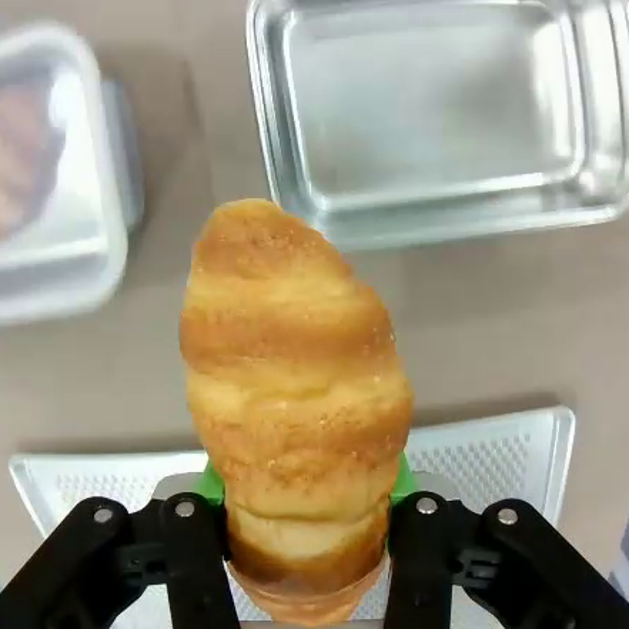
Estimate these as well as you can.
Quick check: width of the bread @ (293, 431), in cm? about 4.6 centimetres
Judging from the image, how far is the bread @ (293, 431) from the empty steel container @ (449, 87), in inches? about 8.8 inches
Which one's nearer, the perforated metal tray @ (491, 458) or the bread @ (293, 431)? the bread
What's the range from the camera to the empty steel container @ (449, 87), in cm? about 25.5 centimetres
